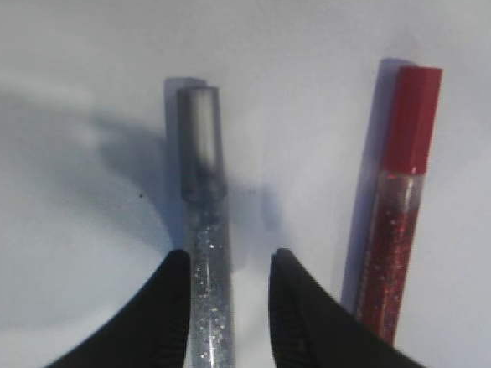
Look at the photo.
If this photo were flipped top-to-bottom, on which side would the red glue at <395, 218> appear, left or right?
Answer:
right
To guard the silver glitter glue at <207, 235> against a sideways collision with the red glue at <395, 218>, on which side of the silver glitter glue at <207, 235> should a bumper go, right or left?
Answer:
right
